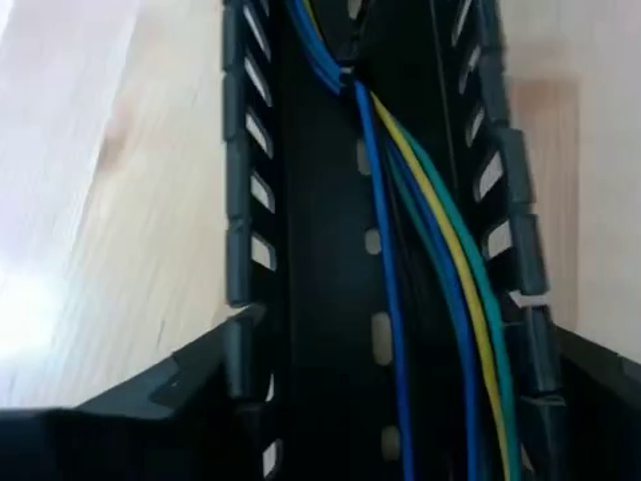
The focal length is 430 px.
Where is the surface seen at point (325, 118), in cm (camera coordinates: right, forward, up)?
(0.2, 12.8, 3.6)

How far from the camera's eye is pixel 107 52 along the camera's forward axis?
0.15 meters

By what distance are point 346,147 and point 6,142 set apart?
0.378 ft

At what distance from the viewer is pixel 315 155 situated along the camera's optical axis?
0.415ft

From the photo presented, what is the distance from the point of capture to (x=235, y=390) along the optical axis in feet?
0.25

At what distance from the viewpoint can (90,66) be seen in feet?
0.49

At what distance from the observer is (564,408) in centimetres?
7.3

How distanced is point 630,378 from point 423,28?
10.6 cm

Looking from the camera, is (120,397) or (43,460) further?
(120,397)

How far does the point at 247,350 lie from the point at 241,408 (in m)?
0.01

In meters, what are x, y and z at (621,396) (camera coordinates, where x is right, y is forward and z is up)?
(0.044, 0.059, -0.022)

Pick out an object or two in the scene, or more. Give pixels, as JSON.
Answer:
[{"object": "cables", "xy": [426, 227]}, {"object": "slotted duct", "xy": [314, 269]}]

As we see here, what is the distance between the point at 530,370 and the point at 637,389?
2.2cm

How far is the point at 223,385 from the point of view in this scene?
73 mm

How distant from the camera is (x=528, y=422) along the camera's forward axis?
85 mm

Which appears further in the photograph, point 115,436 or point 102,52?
point 102,52

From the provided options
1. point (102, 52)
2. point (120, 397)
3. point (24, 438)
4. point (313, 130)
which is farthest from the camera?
point (102, 52)

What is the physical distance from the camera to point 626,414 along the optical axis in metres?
0.06
